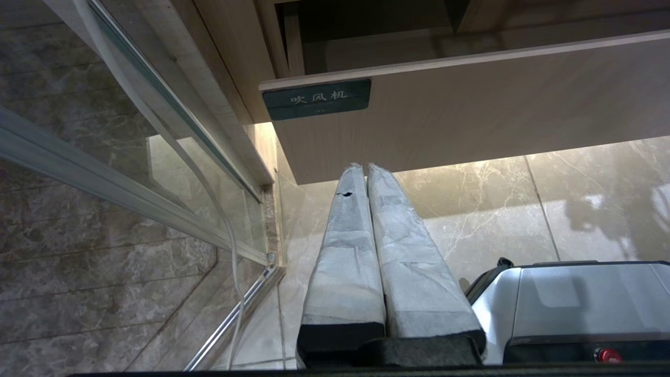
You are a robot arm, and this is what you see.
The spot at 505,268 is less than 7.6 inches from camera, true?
no
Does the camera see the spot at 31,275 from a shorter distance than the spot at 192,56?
no
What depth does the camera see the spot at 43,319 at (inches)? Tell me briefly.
Along the camera's viewing axis, the spot at 43,319 is 23.4 inches out.
